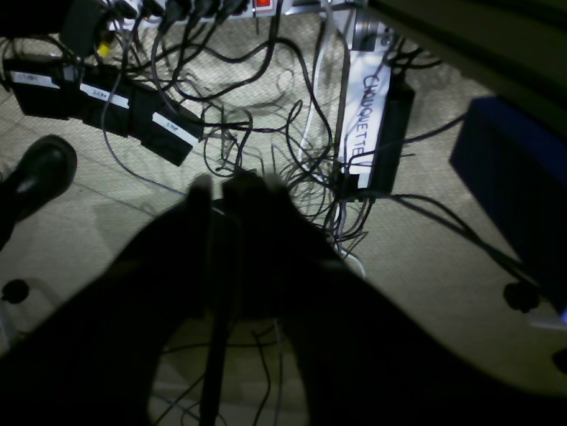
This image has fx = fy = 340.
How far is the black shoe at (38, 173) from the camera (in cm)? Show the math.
True size: about 16.3 cm
Endpoints: (13, 191), (74, 150)
Size in the image = sqrt((74 - 13)^2 + (191 - 150)^2) = 73 px
Distance from the camera = focal length * true size / size in the image = 340 * 16.3 / 73 = 75.9 cm
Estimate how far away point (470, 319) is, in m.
1.02
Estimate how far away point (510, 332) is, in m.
1.03
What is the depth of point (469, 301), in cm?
97.3
